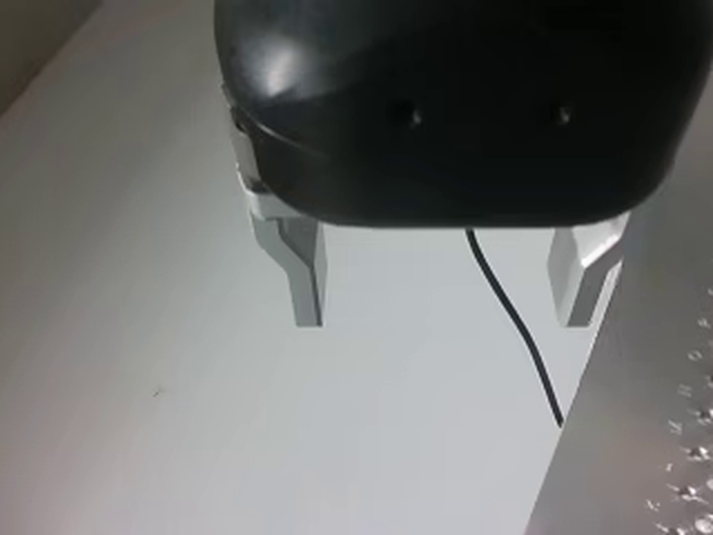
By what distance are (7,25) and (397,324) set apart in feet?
5.526

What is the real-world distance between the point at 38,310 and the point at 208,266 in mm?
443

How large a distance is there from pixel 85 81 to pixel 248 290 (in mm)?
1138

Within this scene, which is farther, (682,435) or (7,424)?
(7,424)

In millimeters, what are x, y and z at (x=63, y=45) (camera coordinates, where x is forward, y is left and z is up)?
(2333, 971, 735)

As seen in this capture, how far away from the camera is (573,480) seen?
0.321 meters

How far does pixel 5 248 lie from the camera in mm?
1812

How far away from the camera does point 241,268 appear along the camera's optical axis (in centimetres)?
146.7

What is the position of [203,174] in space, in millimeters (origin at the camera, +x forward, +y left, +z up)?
(1699, 375, 227)

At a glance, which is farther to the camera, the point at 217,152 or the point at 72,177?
the point at 72,177

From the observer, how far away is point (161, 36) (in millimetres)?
2163

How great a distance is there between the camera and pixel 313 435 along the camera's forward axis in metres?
1.178

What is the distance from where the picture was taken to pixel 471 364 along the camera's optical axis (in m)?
1.151

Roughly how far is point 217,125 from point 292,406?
0.881 meters

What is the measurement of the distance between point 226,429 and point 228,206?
0.565 m

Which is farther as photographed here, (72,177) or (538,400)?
(72,177)

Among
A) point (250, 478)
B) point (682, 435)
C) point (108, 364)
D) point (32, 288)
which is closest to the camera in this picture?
point (682, 435)

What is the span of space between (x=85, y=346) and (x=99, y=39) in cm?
123.5

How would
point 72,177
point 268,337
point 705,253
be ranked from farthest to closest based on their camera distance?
point 72,177, point 268,337, point 705,253

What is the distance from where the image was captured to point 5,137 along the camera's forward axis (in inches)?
83.97

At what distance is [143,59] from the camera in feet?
6.950

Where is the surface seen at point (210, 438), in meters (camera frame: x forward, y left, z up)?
(1.249, 0.267, -0.313)

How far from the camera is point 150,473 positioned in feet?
4.107
